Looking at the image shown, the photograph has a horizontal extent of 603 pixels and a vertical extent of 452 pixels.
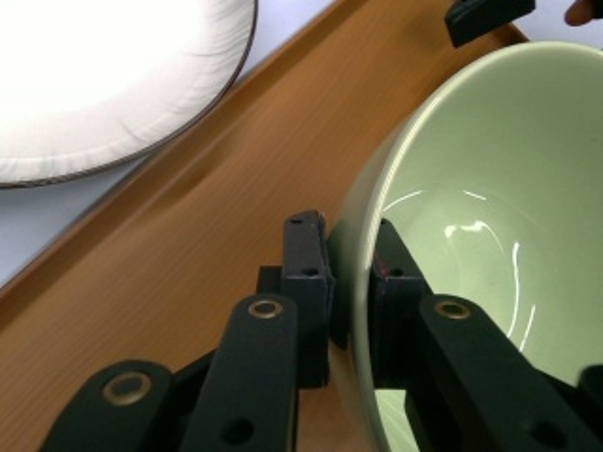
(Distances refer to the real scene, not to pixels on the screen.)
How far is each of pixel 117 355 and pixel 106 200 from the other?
58mm

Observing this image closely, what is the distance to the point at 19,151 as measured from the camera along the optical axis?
0.145 m

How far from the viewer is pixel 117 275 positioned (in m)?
0.155

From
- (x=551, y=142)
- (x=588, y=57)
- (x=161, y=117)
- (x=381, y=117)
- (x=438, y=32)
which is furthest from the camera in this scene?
(x=438, y=32)

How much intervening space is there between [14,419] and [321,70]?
19.4cm

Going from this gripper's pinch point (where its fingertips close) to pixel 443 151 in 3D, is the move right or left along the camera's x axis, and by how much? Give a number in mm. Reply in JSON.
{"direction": "right", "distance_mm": 36}

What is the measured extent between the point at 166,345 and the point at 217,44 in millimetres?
127

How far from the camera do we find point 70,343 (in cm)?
14.5

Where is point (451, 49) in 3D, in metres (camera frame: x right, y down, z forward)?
(0.088, -0.103, 0.239)

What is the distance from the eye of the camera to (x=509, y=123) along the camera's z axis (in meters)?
0.114

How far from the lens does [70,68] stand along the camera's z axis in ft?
0.535

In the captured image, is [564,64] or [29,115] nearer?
[564,64]

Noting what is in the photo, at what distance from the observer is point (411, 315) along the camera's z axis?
0.070 metres

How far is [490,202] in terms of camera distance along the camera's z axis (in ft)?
0.477

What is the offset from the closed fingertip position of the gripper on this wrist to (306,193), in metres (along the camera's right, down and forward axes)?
(-0.006, -0.021, 0.076)

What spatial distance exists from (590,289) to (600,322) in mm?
11

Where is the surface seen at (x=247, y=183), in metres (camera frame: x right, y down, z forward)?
(-0.024, -0.019, 0.180)

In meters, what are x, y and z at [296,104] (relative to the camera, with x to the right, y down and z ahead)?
(-0.002, -0.059, 0.197)

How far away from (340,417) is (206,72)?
155 mm

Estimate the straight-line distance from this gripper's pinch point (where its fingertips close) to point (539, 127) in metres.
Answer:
0.068

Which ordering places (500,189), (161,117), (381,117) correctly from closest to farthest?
(500,189) < (161,117) < (381,117)

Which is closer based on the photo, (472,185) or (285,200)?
(472,185)

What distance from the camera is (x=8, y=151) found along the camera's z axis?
0.473 ft

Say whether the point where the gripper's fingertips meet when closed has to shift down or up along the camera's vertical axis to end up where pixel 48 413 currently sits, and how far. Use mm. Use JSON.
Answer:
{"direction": "down", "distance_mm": 59}

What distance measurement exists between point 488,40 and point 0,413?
0.305 m

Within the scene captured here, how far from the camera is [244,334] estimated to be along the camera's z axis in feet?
0.201

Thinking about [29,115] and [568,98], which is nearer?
[568,98]
